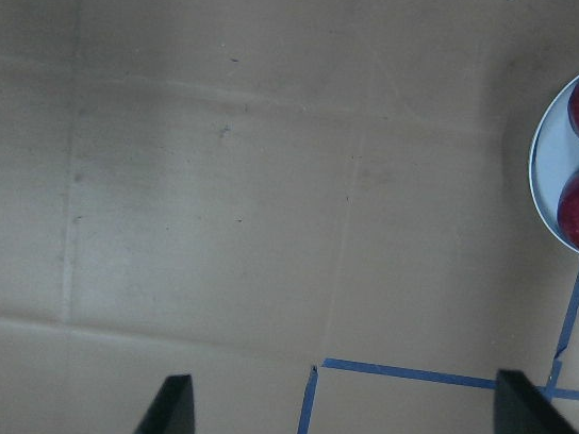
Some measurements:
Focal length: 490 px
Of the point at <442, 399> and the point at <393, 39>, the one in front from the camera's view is the point at <393, 39>.
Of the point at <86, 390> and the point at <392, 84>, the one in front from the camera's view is the point at <392, 84>.
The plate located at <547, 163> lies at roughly 434 mm from the camera.
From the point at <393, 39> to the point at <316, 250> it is 198 mm.
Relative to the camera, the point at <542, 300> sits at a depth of 469 mm.
